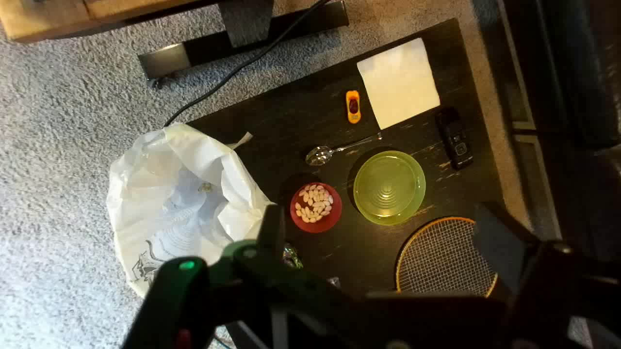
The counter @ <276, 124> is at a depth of 81.2 centimetres.
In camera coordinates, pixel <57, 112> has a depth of 110.4 centimetres.
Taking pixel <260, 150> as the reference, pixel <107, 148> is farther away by 33.1 centimetres.
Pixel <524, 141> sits 134.7 centimetres from the camera.
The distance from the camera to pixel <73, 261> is 117.4 centimetres.
